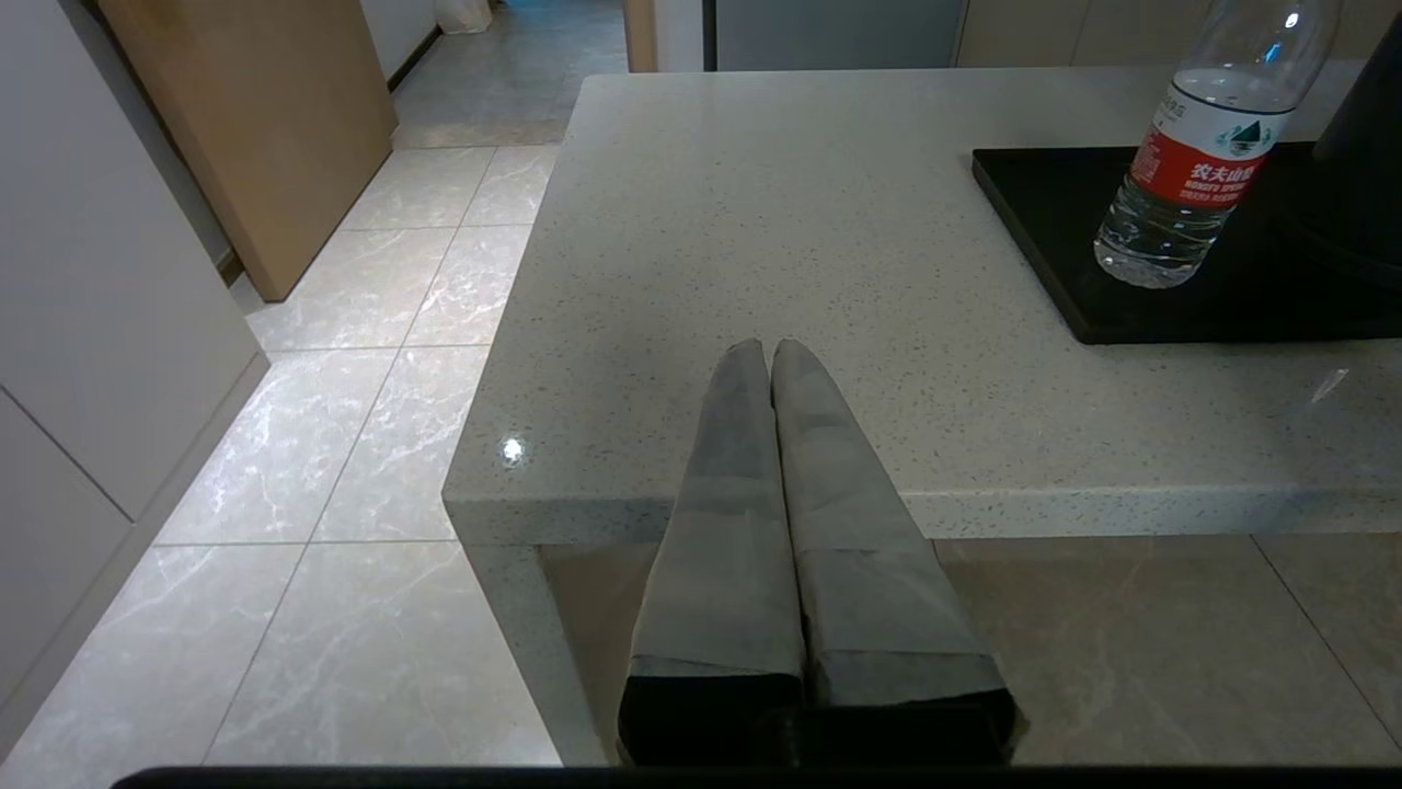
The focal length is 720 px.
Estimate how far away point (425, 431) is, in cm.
163.2
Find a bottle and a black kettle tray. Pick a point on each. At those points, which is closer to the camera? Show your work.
Bottle: at (1249, 69), depth ≈ 39.1 cm
Black kettle tray: at (1263, 297), depth ≈ 46.9 cm
Compare the depths: 39.1 < 46.9
Closer to the camera: bottle
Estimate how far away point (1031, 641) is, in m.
1.226
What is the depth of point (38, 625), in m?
1.191
